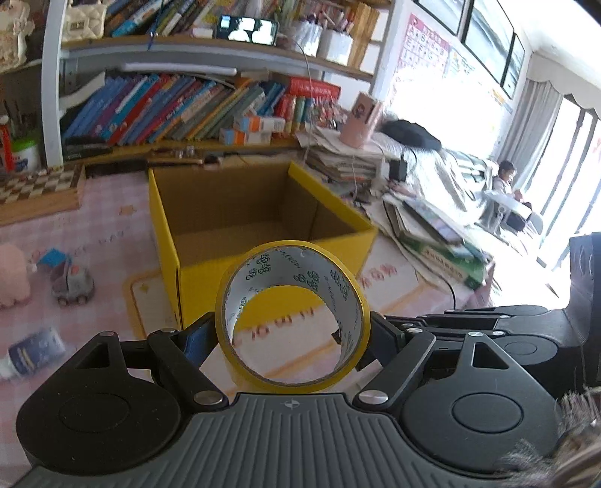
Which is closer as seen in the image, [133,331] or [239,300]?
[239,300]

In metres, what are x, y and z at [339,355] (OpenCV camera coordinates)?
(0.057, 0.123, 0.307)

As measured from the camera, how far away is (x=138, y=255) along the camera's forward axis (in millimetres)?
364

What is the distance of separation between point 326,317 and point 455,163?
5.496ft

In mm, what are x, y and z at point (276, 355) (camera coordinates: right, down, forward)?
(-15, 116, 291)

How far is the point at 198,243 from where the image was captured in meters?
0.414

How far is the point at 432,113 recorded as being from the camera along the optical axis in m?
1.452

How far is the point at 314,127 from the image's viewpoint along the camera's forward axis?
778mm

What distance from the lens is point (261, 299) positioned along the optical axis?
0.286m

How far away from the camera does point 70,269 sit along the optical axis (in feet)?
0.848

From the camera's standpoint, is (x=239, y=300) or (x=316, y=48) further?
(x=316, y=48)

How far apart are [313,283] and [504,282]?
154.2 cm

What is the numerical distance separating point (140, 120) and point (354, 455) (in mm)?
746

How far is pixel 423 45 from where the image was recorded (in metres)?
1.085

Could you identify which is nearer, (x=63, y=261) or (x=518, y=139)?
(x=63, y=261)

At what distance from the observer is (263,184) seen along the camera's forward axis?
17.53 inches

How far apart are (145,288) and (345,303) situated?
27.5 centimetres

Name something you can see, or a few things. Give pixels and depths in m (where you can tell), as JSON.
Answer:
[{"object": "small toy truck", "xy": [71, 282], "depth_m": 0.255}, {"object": "pink checked bench", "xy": [112, 210], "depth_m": 0.434}, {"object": "pink plush", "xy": [11, 276]}, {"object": "small bottle", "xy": [32, 351]}, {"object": "open yellow box", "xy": [240, 222], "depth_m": 0.470}]
